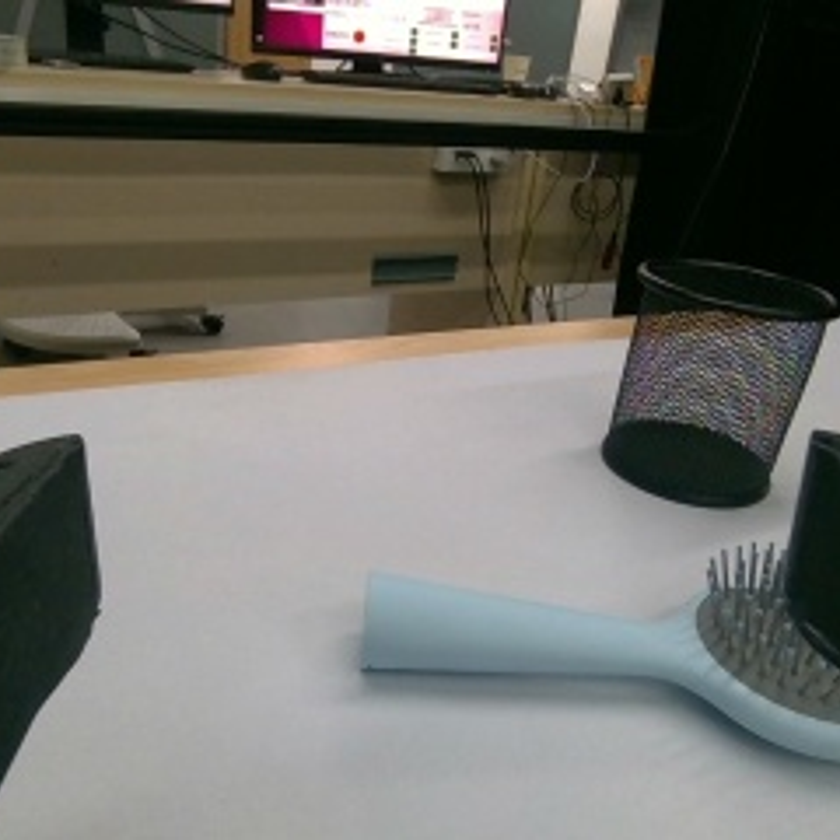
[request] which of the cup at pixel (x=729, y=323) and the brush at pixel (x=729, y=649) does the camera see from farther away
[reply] The cup.
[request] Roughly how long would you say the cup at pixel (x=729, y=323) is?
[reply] About 12.1 cm.
